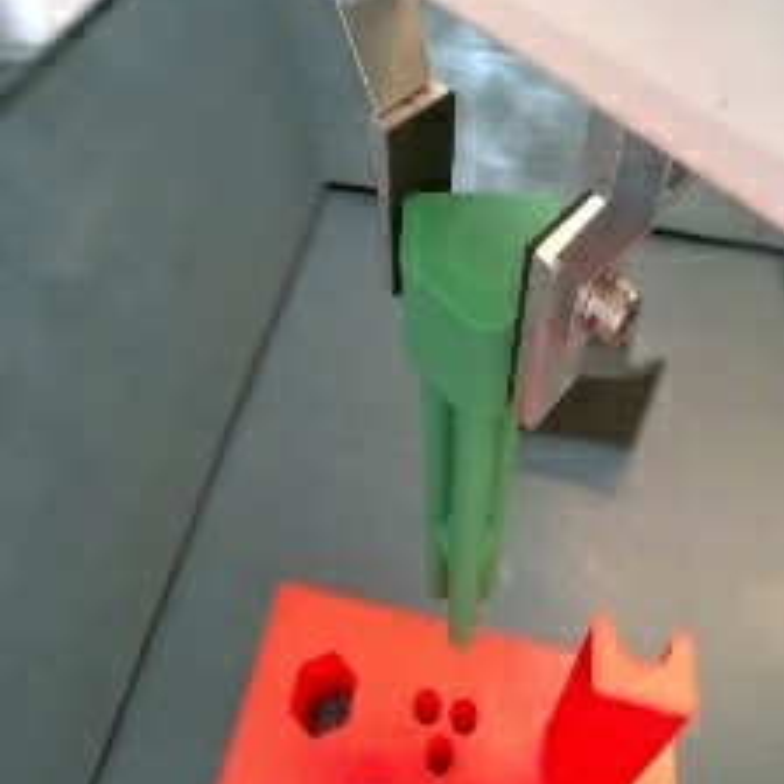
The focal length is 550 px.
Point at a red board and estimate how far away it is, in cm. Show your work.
Pixel: (463, 736)
Endpoints: (240, 730), (673, 766)
Apparent size = √((673 - 240)² + (766 - 730)²) = 434 px
True size ≈ 22.9 cm
Depth = focal length × true size / apparent size = 550 × 22.9 / 434 = 29.0 cm
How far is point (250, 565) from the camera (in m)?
0.392
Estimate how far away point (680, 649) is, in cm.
21.0
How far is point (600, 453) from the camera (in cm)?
44.5
